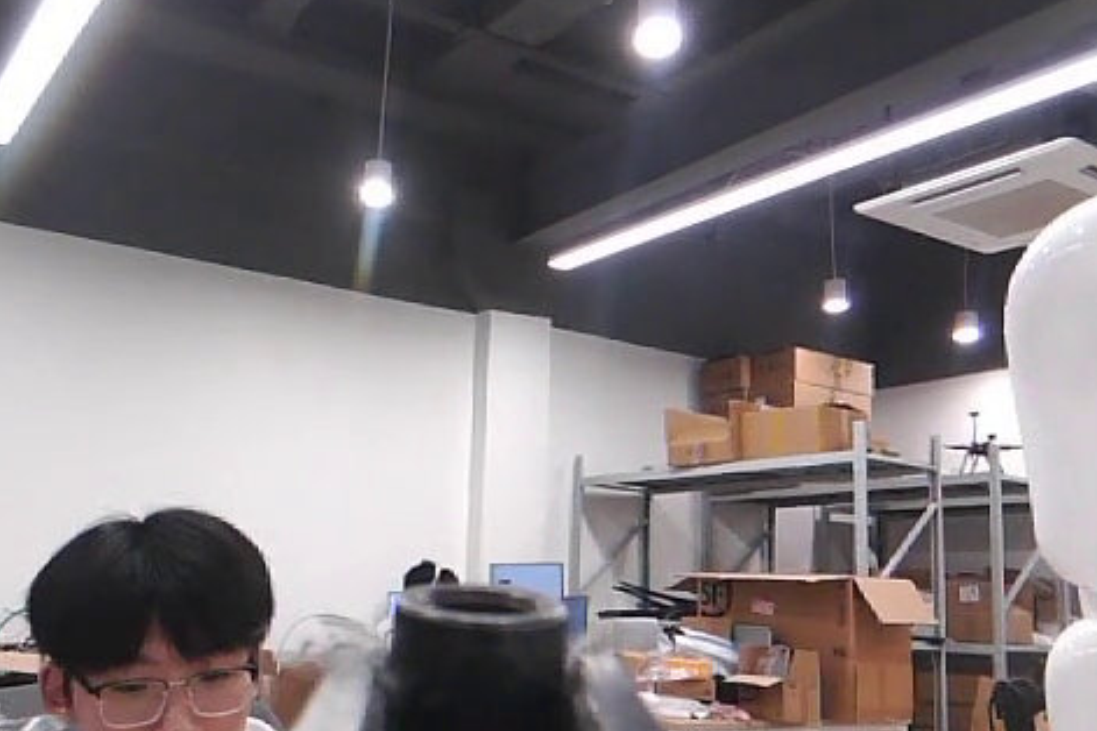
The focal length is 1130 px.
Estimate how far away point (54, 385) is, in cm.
376.6
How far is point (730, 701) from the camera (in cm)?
340.9
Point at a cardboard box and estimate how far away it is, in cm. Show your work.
Location: (702, 441)
Edge pixels: (667, 439), (730, 432)
Size in the image = √((730 − 667)² + (439 − 432)²) = 63 px
Actual size ≈ 27.0 cm
Depth = focal length × actual size / size in the image = 1130 × 27.0 / 63 = 484.3 cm
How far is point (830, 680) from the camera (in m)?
3.45
